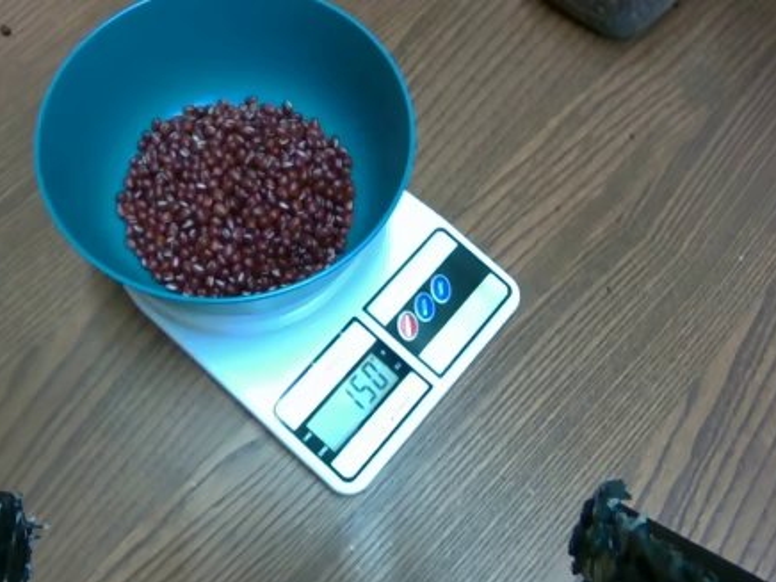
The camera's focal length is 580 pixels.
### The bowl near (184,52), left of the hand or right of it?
left

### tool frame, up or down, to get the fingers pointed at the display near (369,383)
down

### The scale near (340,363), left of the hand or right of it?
right

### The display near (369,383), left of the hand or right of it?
right

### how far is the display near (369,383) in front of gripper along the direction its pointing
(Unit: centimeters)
18.7 centimeters

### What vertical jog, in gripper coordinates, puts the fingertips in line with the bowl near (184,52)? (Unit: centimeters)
6.6 centimeters up

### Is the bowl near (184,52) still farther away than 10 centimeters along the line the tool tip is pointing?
yes

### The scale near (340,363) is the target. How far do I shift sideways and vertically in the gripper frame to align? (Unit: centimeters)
1.6 centimeters right, 8.2 centimeters down

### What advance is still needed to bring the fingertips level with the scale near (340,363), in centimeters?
19.3 centimeters

